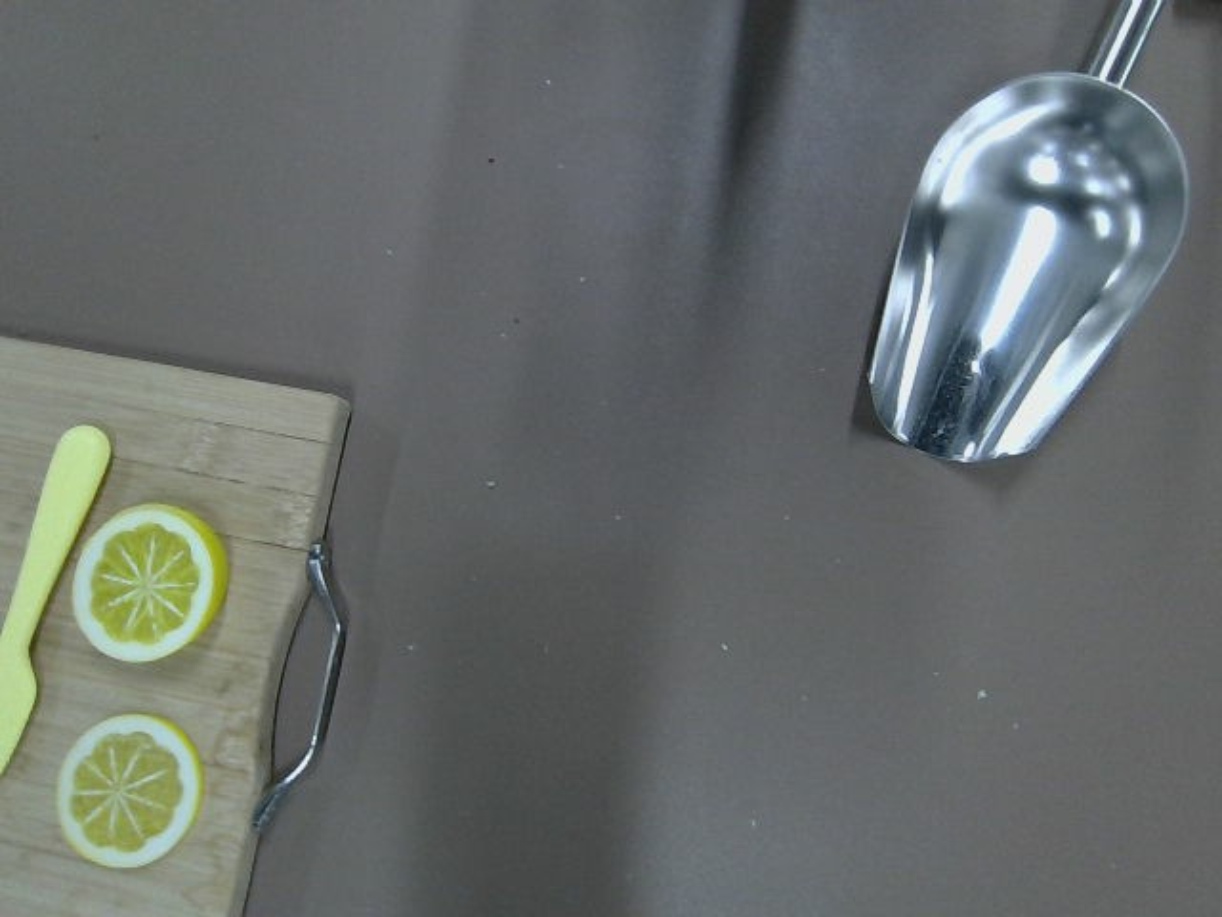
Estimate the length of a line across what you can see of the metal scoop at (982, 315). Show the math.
Actual size ≈ 15.3 cm
Edge pixels: (903, 442), (1124, 89)
Apparent size = √((1124 − 903)² + (442 − 89)²) = 416 px
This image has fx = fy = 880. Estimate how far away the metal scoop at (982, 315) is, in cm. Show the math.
Distance from the camera = focal length × actual size / apparent size = 880 × 15.3 / 416 = 32.4 cm
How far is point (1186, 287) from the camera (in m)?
0.363
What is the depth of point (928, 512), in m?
0.360
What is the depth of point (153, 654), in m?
0.341
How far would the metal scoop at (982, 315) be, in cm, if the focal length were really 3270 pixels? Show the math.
Distance from the camera = focal length × actual size / apparent size = 3270 × 15.3 / 416 = 120.3 cm
